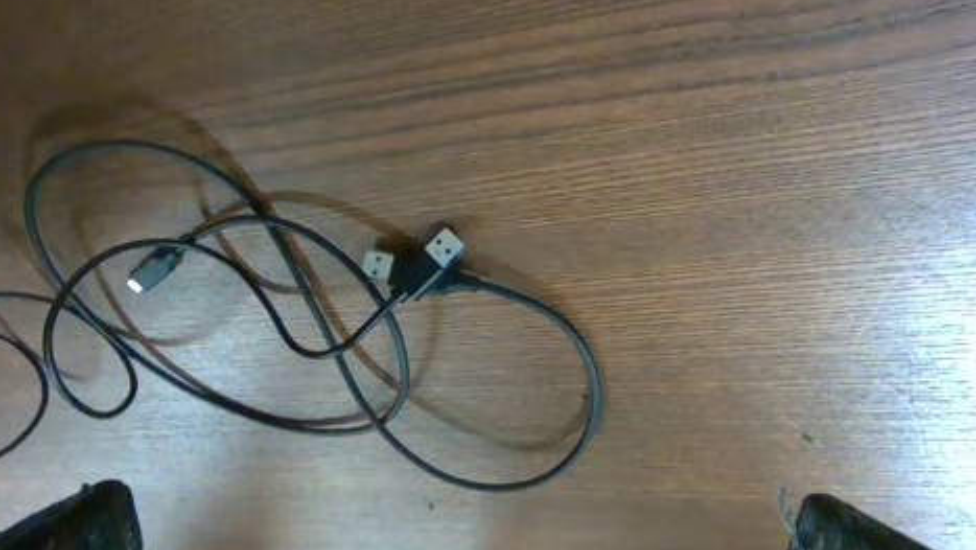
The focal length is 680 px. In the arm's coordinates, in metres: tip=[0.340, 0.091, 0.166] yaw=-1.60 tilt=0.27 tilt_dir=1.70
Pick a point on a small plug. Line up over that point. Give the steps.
Small plug: pixel (164, 258)
Spot straight below the gripper: (600, 159)
Error right in the picture ≈ -0.199 m
Error up in the picture ≈ -0.064 m
Picture right, in the arm's axes = (cos(yaw), sin(yaw)) = (cos(-1.60), sin(-1.60)) = (-0.029, -1.000)
Picture up, in the arm's axes = (-sin(yaw), cos(yaw)) = (1.000, -0.029)
Move = error right * picture right + error up * picture up = -0.199 * (-0.029, -1.000) + (-0.064) * (1.000, -0.029) = (-0.058, 0.201) m
Target = tip + move = (0.340, 0.091) + (-0.058, 0.201) = (0.282, 0.292) m
Length of the move = sqrt((-0.058)^2 + 0.201^2) = 0.209 m
Lined up already (within 0.02 m)? 0.209 >= 0.02, so no
